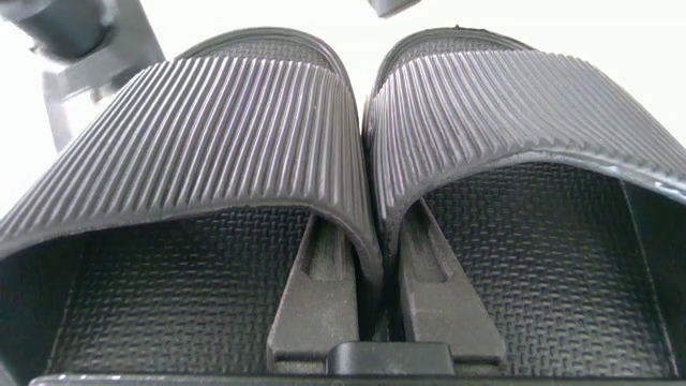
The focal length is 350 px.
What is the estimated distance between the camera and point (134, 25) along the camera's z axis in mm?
352

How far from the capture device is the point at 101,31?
13.40 inches

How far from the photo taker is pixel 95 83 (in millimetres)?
333

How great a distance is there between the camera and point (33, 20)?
30.0 centimetres

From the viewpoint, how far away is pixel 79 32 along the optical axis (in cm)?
32.6

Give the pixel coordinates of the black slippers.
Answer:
(257, 139)

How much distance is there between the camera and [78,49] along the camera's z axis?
332 millimetres

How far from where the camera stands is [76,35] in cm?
32.6

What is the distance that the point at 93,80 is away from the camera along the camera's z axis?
33.3cm
